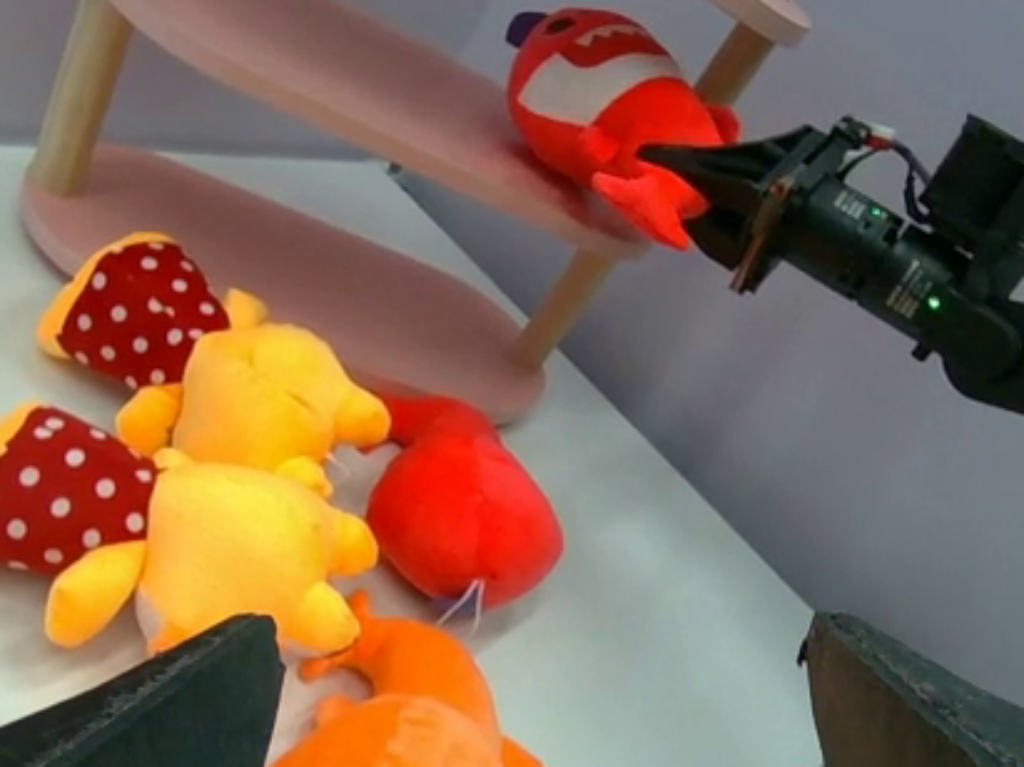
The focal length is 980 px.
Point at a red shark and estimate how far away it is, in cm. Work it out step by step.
Position in the image: (599, 88)
Opposite edges: (570, 178), (659, 46)
Span in pixels = sqrt((659 - 570)**2 + (178 - 46)**2) = 159 px
Physical span ~ 9.5 cm
Depth = focal length * physical span / span in pixels = 980 * 9.5 / 159 = 58.6 cm
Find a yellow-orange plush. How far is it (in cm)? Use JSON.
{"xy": [51, 496], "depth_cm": 43.0}
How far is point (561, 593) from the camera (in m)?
0.686
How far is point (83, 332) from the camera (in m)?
0.537
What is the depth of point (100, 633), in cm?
46.7
